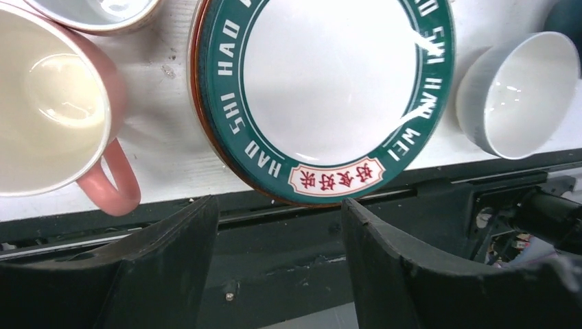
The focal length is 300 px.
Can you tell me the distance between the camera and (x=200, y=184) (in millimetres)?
266

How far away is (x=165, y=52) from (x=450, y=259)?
0.231m

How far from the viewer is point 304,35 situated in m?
0.220

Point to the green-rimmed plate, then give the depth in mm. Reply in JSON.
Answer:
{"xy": [329, 82], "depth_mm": 240}

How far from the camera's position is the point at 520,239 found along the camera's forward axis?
0.458m

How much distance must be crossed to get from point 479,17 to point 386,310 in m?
0.348

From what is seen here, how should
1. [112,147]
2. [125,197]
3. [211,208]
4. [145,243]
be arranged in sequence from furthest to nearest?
[112,147] > [125,197] > [211,208] > [145,243]

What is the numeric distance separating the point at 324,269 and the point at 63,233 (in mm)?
255

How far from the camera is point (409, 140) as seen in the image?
26.3 centimetres

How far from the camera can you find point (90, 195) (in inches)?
6.15

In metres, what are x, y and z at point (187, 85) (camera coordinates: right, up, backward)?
(-0.082, 0.067, -0.237)

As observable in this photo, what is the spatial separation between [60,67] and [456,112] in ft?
1.151

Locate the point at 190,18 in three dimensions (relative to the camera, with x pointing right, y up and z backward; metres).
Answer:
(-0.075, 0.114, -0.223)

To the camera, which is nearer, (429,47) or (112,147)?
(112,147)

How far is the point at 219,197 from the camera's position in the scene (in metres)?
0.279

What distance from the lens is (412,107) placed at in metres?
0.262

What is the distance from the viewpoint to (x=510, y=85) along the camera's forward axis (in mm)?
315

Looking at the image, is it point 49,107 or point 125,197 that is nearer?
point 125,197
